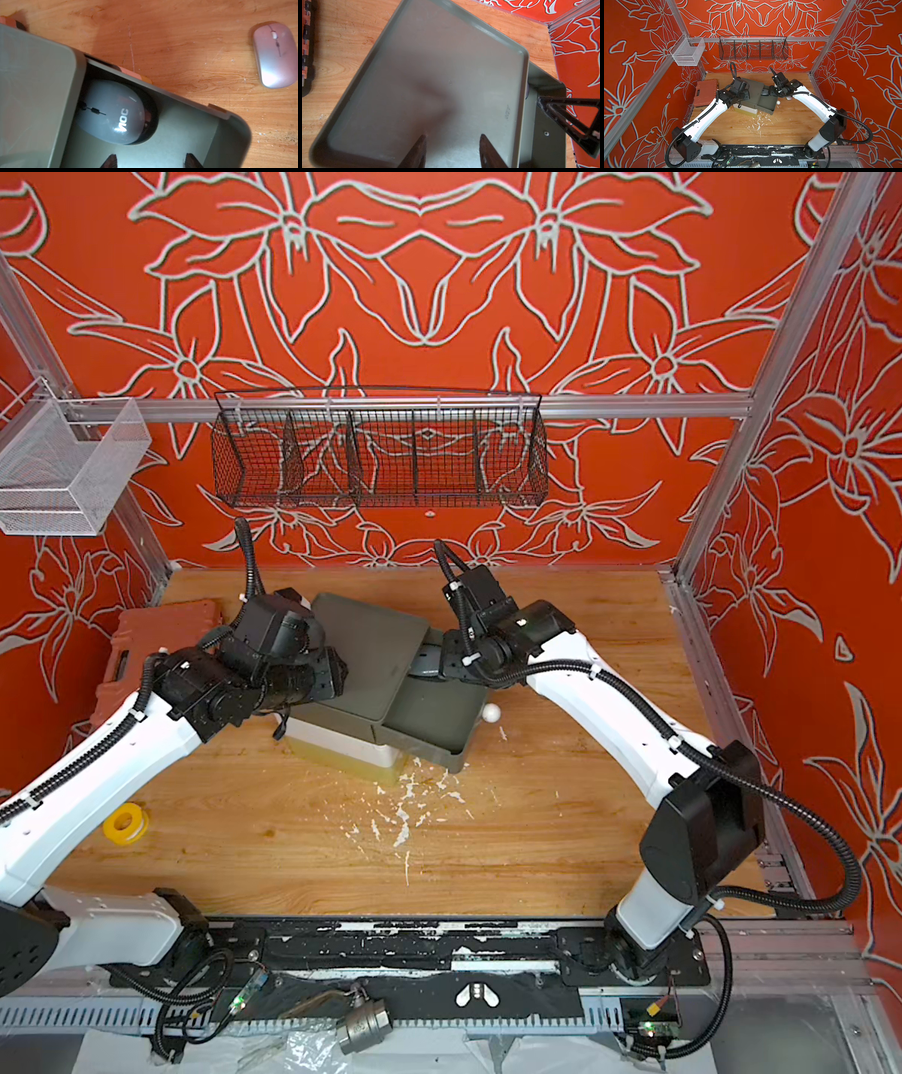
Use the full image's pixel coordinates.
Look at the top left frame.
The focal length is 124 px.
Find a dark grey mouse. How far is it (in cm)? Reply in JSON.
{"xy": [113, 112], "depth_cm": 11.9}
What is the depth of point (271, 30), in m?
0.224
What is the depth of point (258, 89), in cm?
24.3
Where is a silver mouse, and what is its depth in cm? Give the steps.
Location: (275, 54)
Endpoints: (270, 24), (283, 87)
Apparent size = sqrt((283 - 270)**2 + (87 - 24)**2) = 64 px
Real size ~ 11.1 cm
Distance = focal length * real size / apparent size = 124 * 11.1 / 64 = 21.5 cm
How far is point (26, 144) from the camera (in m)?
0.109
